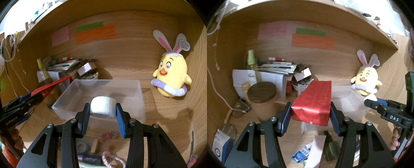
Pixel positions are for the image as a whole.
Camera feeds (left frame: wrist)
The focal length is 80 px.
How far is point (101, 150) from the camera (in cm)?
15.6
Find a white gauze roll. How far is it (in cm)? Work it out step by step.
Pixel: (102, 106)
Edge pixels: (90, 105), (116, 108)
Apparent size = sqrt((116 - 90)^2 + (108 - 105)^2) = 26 px
Physical size: about 3.6 cm
Distance = focal length * physical size / apparent size = 80 * 3.6 / 26 = 11.1 cm
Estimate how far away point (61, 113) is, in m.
0.217
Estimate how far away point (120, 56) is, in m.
0.348
